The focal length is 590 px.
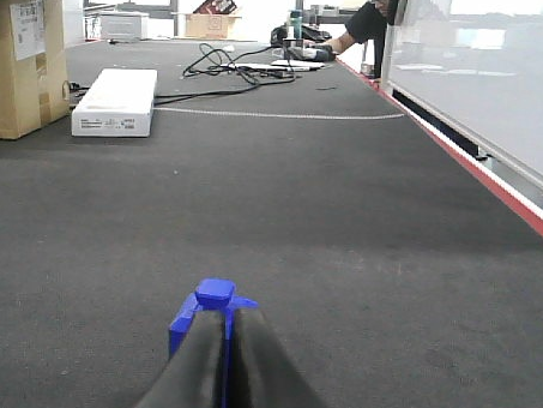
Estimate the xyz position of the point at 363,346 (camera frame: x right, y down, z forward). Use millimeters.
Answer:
(72, 112, 475)

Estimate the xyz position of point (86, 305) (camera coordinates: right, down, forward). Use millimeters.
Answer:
(-159, 88, 504)

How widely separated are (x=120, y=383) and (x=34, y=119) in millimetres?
795

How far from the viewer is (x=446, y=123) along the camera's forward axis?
124.7cm

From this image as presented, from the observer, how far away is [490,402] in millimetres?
421

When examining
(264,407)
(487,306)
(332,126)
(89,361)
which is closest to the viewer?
(264,407)

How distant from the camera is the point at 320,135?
1.17 meters

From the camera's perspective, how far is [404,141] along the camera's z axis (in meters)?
1.15

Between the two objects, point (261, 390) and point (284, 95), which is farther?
point (284, 95)

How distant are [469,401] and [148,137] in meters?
0.81

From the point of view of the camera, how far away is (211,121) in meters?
1.25

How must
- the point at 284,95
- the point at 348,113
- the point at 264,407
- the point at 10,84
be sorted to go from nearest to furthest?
the point at 264,407, the point at 10,84, the point at 348,113, the point at 284,95

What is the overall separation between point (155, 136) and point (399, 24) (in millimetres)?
899

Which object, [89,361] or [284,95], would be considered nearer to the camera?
[89,361]

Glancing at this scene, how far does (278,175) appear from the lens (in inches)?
35.37

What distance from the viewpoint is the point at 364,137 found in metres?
1.17

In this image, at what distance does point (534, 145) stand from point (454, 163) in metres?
0.15

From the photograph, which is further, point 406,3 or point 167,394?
point 406,3

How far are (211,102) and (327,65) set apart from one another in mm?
979

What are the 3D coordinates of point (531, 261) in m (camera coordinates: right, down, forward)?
(0.272, 0.060, 0.651)

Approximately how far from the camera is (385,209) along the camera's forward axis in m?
0.78

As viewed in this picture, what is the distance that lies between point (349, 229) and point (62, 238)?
1.071 ft

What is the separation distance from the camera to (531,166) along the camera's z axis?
0.87 metres
